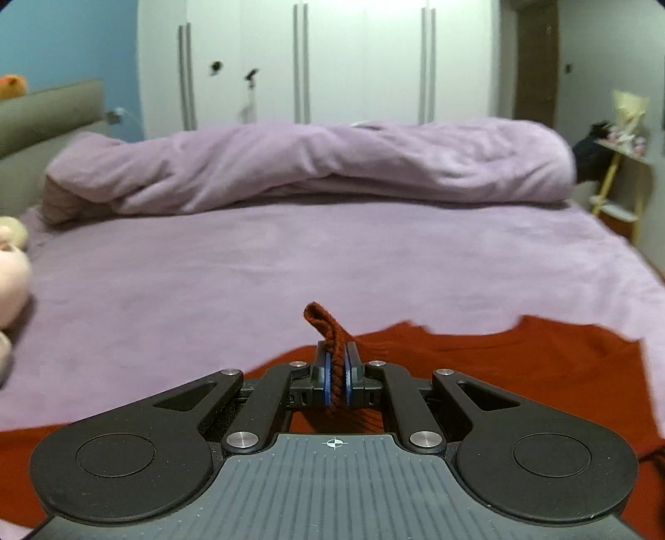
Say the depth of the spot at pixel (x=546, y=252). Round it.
0.48 m

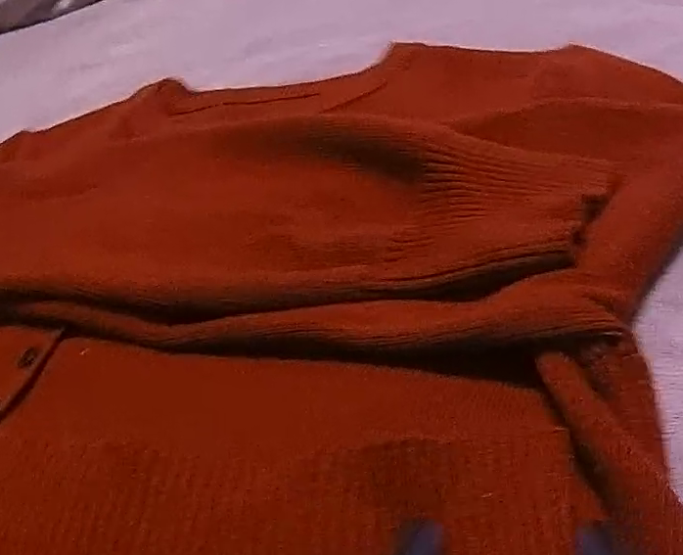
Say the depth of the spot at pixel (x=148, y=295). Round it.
0.25 m

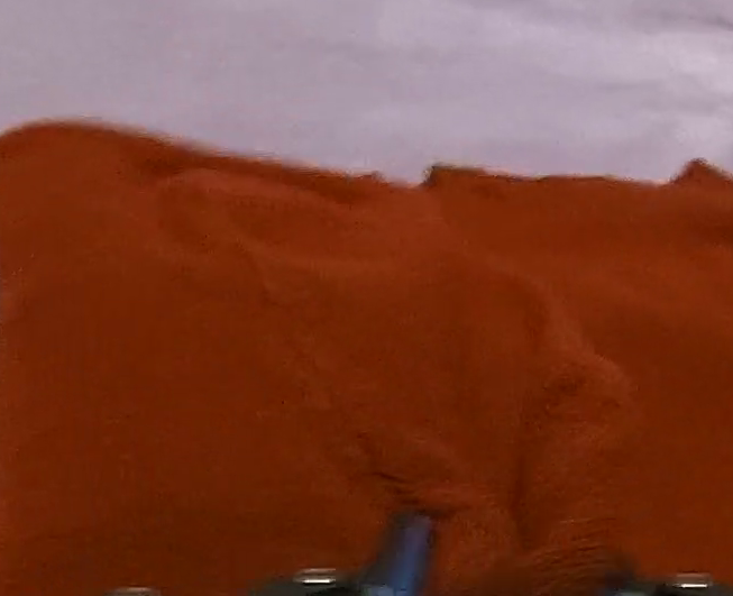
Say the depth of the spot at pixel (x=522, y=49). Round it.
0.50 m

